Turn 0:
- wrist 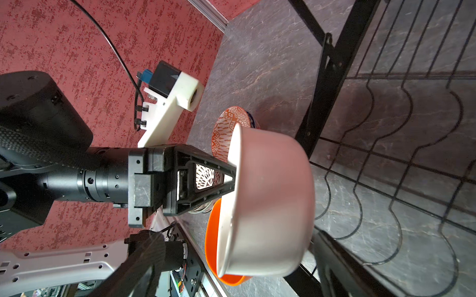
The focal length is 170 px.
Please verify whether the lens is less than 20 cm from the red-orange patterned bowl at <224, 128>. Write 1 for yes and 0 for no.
0
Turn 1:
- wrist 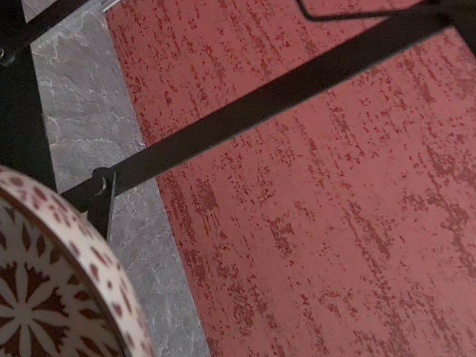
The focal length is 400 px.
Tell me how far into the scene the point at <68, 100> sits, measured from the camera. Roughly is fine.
35 cm or so.
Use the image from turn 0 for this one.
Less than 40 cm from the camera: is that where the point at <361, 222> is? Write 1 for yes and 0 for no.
1
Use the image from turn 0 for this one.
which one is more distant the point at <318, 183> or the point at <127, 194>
Farther: the point at <318, 183>
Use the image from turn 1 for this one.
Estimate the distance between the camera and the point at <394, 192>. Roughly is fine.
Looks like 48 cm.
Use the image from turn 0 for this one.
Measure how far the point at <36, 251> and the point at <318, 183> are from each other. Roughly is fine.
Approximately 82 cm.
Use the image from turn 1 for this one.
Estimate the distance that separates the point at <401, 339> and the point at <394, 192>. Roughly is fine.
roughly 14 cm
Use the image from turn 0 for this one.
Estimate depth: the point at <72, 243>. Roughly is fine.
About 58 cm from the camera.
